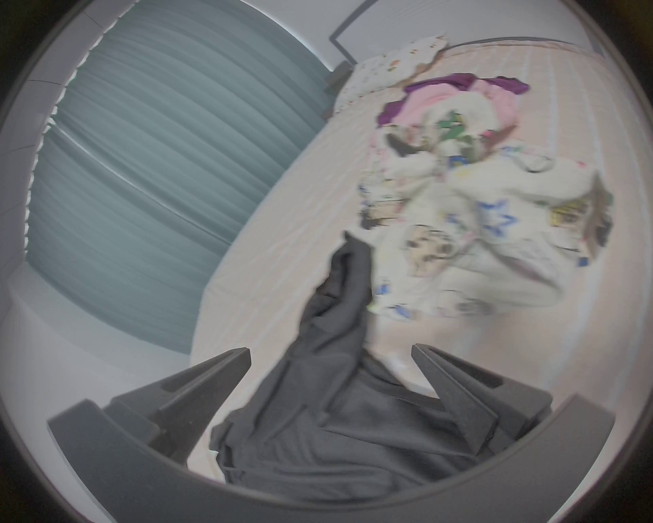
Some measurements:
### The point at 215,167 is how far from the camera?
about 1099 millimeters

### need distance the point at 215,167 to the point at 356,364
about 1520 millimeters

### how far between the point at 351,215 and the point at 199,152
about 1404 millimeters

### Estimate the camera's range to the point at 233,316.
about 481 millimeters

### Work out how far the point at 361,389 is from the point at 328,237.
about 249 millimeters

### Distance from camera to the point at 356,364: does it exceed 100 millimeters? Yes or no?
yes

